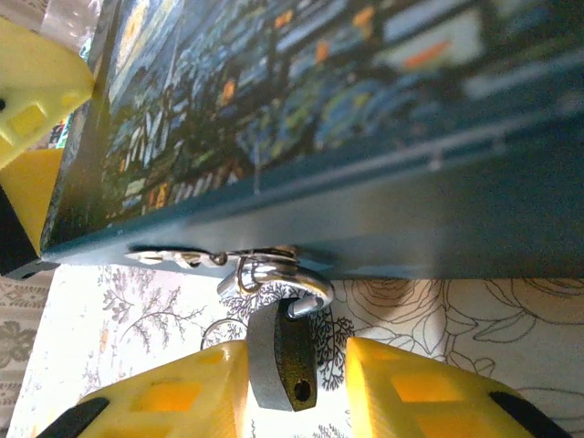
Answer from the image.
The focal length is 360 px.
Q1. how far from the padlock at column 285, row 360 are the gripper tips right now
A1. Close to 13 millimetres.

